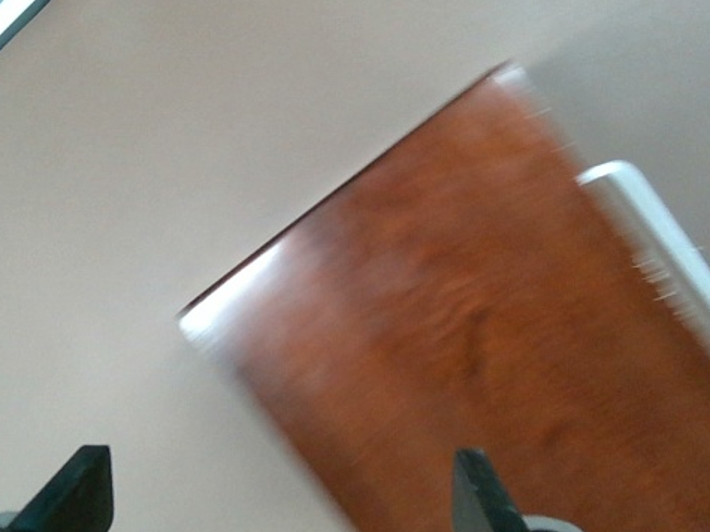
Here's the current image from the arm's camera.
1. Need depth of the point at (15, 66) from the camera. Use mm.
582 mm.
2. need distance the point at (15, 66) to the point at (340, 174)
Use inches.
14.3 in.
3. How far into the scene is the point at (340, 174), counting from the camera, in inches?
22.4 in.
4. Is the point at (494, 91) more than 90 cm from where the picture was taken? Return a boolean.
False
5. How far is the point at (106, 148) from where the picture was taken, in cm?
58.7 cm.
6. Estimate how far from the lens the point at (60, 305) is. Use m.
0.620 m.
